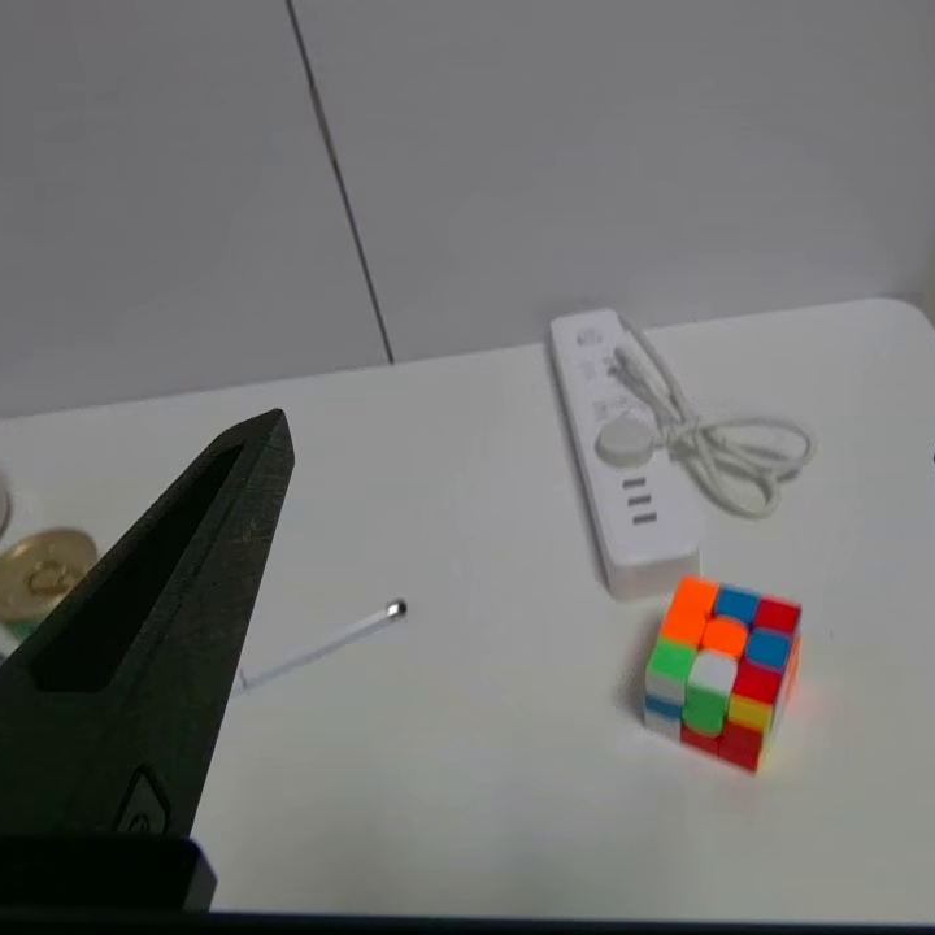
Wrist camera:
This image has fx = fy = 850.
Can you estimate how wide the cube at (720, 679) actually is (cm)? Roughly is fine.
About 6 centimeters.

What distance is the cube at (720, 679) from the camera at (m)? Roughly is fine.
About 0.36 meters.

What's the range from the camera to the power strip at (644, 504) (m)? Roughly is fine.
About 0.48 meters.

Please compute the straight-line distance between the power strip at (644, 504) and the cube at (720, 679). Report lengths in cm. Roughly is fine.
About 14 centimeters.

